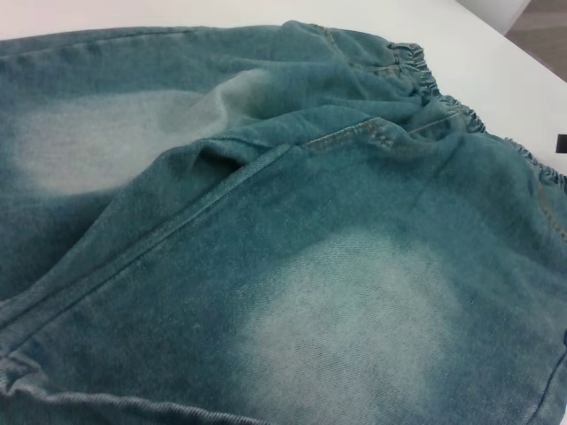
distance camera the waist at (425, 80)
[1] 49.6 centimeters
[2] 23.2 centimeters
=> 1
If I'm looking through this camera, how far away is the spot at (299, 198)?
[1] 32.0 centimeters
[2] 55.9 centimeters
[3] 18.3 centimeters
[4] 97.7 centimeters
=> 1
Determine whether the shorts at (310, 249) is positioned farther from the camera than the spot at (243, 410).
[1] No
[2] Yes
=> 2
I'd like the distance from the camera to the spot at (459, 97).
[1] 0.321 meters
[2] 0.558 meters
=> 2
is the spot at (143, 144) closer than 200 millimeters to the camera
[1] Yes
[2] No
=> 2
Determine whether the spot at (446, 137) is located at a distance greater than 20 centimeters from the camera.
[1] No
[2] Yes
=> 2
